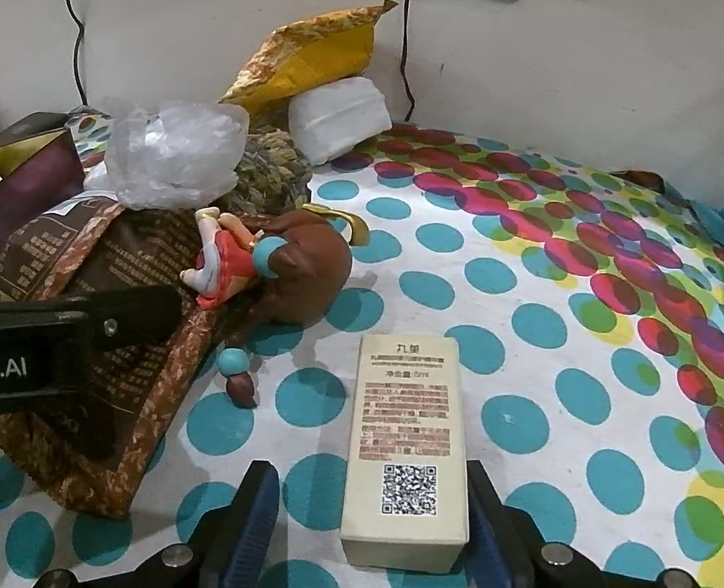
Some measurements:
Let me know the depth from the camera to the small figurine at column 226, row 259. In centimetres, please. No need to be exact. Looks like 13 centimetres.
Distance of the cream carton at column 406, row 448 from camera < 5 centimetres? nope
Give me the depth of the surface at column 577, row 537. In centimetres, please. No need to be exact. It's roughly 10 centimetres from the lens.
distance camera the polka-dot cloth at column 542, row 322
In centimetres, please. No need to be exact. Roughly 17 centimetres from the viewpoint.
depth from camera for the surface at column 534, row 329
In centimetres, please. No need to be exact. It's about 17 centimetres away.
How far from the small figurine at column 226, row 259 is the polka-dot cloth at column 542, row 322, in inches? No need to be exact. Estimated: 5 inches.
